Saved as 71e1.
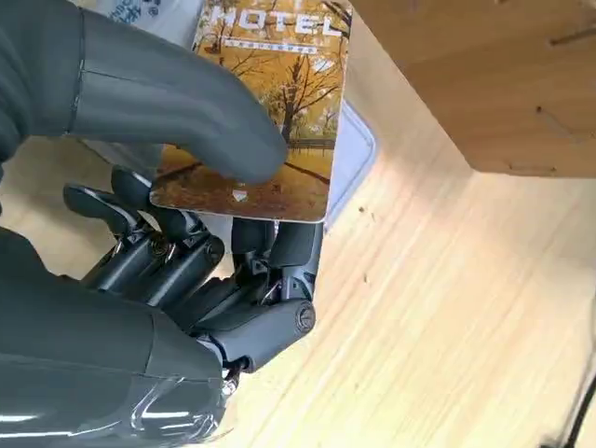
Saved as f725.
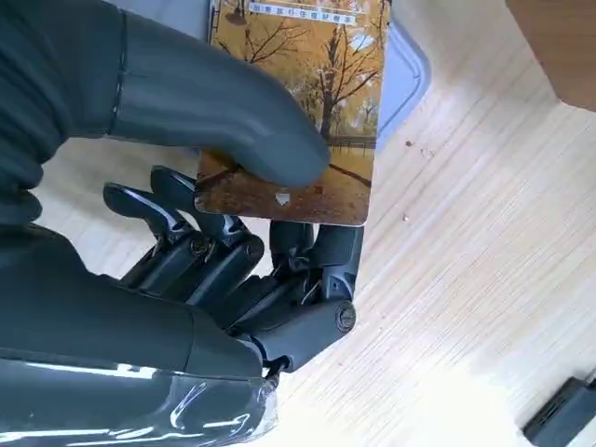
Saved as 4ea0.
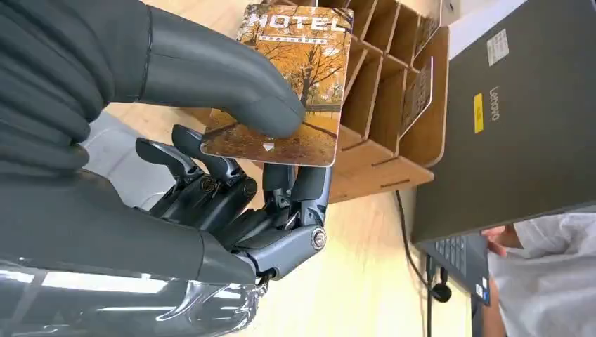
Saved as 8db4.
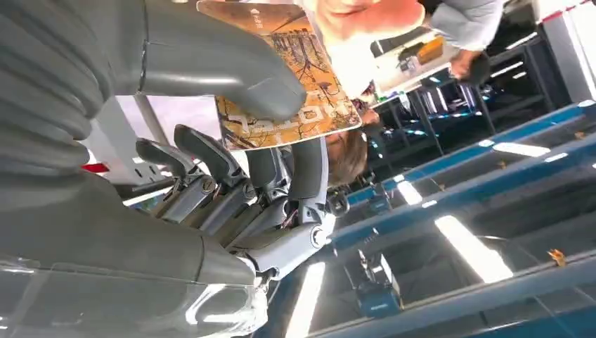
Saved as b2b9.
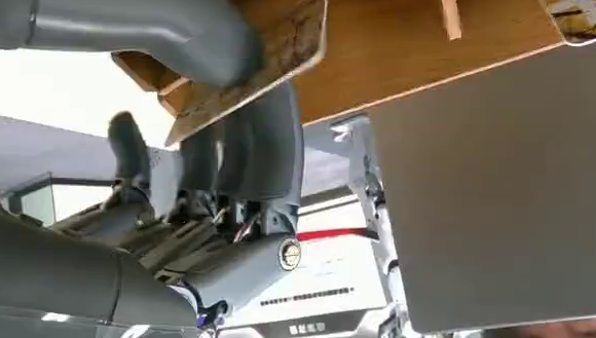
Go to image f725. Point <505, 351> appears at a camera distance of 30 cm.
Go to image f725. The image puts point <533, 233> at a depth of 24 cm.
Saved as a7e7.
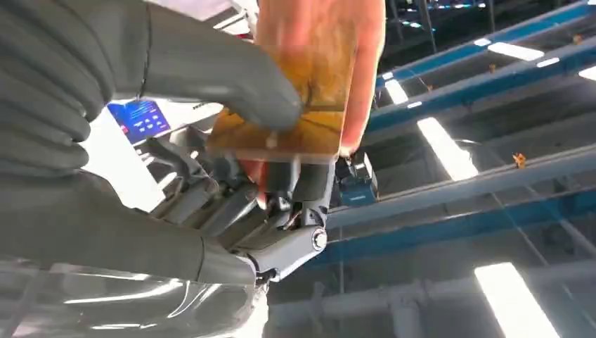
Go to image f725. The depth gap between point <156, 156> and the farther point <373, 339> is 7 cm.
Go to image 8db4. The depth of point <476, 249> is 253 cm.
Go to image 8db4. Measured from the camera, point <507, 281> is 204 cm away.
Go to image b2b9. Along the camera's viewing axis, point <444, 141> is 30 cm out.
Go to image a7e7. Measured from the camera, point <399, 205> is 249 cm away.
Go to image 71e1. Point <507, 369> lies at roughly 31 cm from the camera.
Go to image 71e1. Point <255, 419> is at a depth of 21 cm.
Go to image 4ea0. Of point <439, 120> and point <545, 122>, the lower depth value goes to point <439, 120>.
